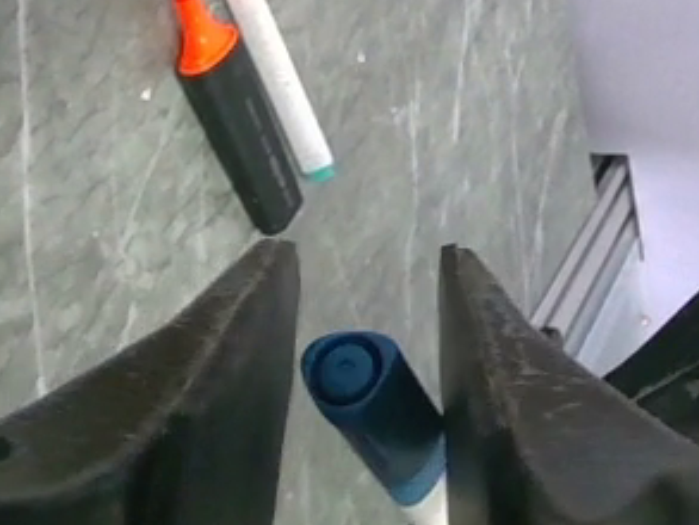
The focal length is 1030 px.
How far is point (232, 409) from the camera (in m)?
0.093
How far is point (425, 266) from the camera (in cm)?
49.5
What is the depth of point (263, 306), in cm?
11.5
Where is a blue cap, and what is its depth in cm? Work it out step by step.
Pixel: (370, 399)
Endpoints: (343, 435), (420, 388)
Size in pixels = √((420 − 343)² + (435 − 388)²) = 90 px
Real size ≈ 1.1 cm
Distance = focal length × real size / size in pixels = 1030 × 1.1 / 90 = 12.6 cm
